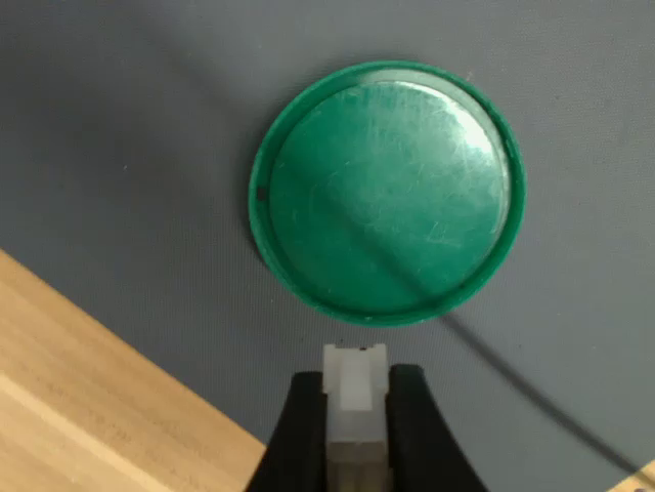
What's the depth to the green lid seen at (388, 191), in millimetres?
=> 195 mm
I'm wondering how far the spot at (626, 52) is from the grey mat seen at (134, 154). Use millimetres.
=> 151 mm
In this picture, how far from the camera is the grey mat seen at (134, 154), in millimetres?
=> 194 mm
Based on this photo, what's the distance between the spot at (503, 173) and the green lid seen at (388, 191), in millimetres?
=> 36 mm
